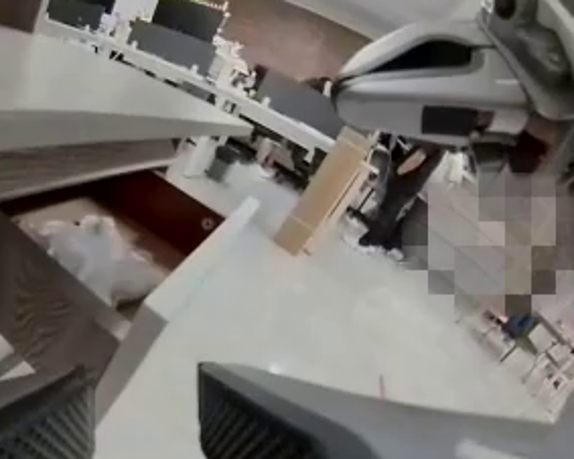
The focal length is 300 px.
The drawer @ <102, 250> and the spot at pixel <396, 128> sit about 0.20 m from each other.
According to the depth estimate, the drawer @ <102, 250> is 0.18 m from the camera.
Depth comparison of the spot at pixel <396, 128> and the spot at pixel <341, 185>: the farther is the spot at pixel <341, 185>.
